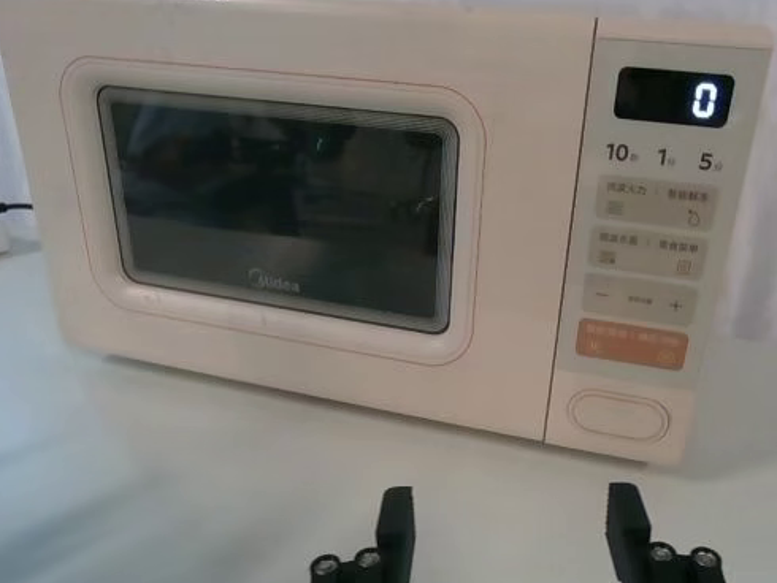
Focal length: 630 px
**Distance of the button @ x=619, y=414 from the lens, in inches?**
Estimated at 14.1 inches.

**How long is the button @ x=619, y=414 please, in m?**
Best guess, 0.057 metres.

